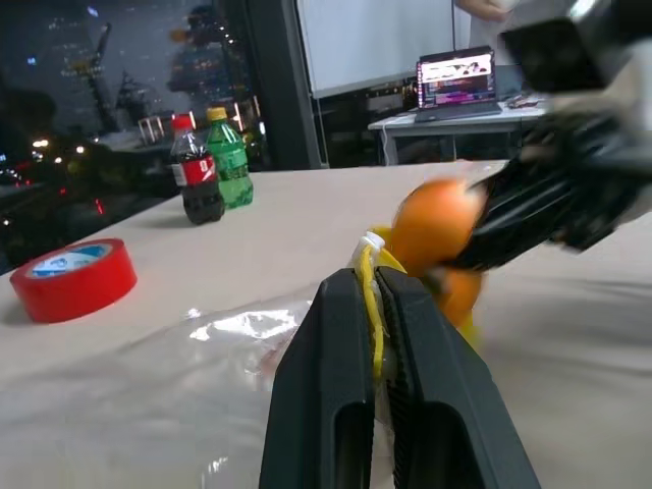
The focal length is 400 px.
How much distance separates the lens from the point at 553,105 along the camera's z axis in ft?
0.578

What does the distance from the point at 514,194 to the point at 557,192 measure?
0.064ft

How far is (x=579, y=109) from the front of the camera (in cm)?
16.9

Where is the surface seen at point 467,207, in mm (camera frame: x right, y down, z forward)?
(47, -14, 135)

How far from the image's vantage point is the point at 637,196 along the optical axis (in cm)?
16.5

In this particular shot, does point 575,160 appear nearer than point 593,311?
Yes

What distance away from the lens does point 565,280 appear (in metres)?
0.308

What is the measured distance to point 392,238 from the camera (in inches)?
5.28

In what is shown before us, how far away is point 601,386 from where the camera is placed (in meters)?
0.213

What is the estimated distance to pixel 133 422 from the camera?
0.816ft

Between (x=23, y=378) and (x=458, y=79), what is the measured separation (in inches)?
59.73

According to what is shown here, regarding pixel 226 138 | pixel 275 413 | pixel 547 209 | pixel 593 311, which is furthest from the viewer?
pixel 226 138

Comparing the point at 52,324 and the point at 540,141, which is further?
the point at 52,324

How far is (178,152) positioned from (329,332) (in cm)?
54.7

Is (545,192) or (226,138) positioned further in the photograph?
(226,138)

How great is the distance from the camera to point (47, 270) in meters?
0.430

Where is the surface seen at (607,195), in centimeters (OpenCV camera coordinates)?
(11.5, -2.3, 16.3)

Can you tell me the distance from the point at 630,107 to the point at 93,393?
349mm

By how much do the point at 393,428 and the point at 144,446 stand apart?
0.706 ft

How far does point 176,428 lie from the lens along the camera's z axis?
0.781 feet

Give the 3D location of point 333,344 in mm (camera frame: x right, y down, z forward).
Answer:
(1, 16, 66)

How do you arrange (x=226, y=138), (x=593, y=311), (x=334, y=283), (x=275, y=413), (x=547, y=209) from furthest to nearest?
(x=226, y=138), (x=593, y=311), (x=547, y=209), (x=334, y=283), (x=275, y=413)

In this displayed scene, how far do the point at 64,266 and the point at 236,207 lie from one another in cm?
27.0
